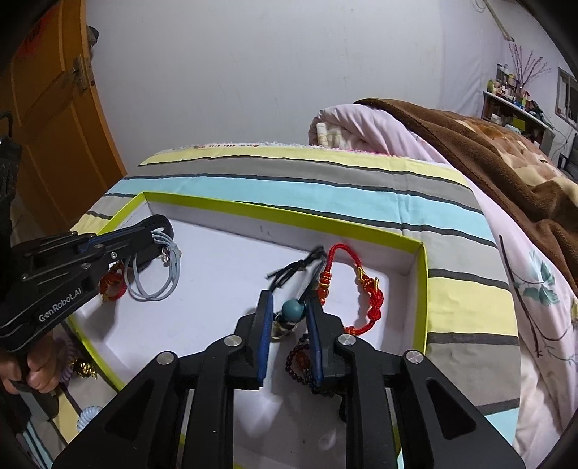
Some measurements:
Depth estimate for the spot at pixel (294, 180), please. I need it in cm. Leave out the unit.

24.1

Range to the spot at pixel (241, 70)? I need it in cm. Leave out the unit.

84.7

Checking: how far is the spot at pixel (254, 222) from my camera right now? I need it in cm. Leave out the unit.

17.1

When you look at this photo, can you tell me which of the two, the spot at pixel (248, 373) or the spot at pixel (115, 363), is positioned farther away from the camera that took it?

spot at pixel (115, 363)

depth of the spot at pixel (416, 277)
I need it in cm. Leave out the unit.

11.9

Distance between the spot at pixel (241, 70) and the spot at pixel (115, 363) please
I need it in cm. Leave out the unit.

120.4

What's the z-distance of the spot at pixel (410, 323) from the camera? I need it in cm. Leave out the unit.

10.7

